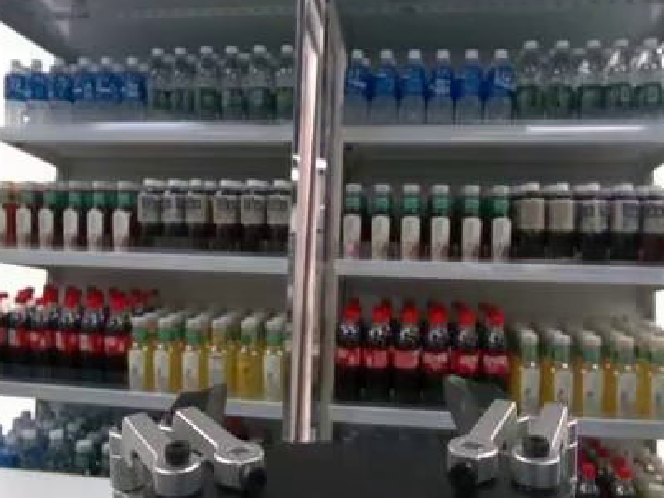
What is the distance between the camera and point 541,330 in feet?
4.523

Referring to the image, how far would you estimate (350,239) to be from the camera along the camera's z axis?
1363mm

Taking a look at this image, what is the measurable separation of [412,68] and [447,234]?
0.431 metres

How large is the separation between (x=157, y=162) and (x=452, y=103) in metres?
0.913

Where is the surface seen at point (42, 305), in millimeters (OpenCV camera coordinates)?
(-779, 153, 1447)

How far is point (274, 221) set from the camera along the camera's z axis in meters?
1.398

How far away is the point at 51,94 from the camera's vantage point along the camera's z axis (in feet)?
4.971

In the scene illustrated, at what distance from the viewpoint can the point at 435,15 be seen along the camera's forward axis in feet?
5.122

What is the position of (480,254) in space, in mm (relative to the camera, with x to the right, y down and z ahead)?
(363, 15, 1348)

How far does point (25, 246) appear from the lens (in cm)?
147.8

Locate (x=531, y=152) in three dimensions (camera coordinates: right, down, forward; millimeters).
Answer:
(520, -250, 1446)

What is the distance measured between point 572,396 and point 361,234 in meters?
0.629

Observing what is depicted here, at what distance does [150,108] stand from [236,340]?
66.7 centimetres

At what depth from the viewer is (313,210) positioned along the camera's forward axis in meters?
1.258

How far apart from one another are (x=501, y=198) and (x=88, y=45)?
4.571ft

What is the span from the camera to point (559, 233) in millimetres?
1314

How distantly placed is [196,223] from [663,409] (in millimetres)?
1203

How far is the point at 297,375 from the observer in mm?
1229
